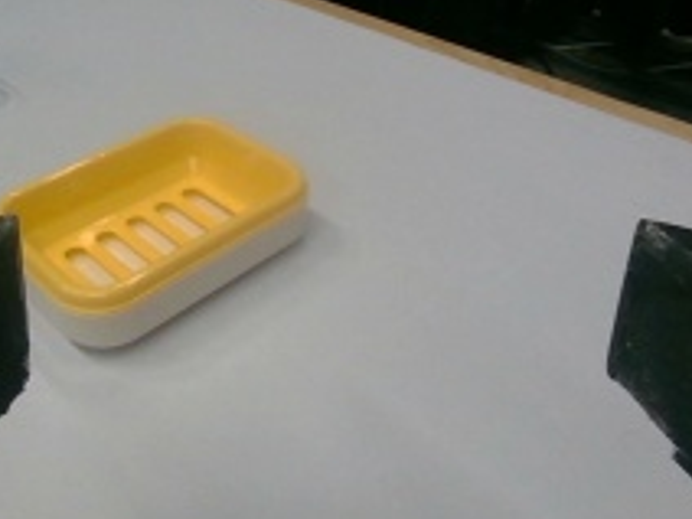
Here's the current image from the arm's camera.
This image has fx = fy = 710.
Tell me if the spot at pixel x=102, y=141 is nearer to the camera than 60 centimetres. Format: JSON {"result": true}
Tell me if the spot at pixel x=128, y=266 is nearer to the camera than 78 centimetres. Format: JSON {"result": true}
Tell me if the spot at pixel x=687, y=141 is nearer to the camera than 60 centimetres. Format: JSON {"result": true}
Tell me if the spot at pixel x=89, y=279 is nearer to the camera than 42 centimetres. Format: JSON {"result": true}
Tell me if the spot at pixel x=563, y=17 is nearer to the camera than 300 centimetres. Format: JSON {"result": true}
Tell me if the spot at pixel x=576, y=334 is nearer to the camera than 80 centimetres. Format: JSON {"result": true}
